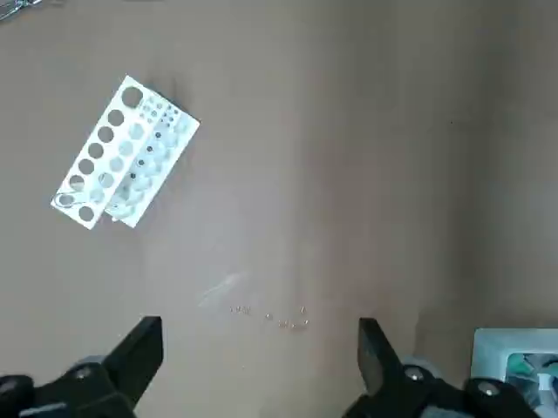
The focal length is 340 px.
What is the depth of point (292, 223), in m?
0.603
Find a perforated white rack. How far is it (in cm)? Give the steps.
Pixel: (140, 135)
Edges: (83, 226), (164, 98)
Size in pixels = sqrt((164 - 83)^2 + (226 - 98)^2) = 151 px
Real size ≈ 22.0 cm
Depth = focal length * real size / size in pixels = 340 * 22.0 / 151 = 49.5 cm
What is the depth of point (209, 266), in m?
0.615
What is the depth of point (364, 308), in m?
0.633
